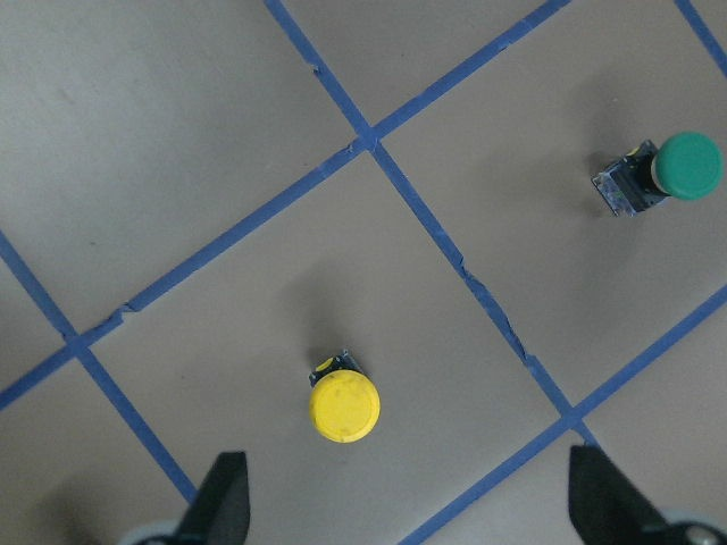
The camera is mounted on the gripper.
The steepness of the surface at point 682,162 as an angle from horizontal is 8°.
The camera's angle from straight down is 2°.
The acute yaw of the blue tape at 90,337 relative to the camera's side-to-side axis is 35°.
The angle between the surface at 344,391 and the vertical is 88°.
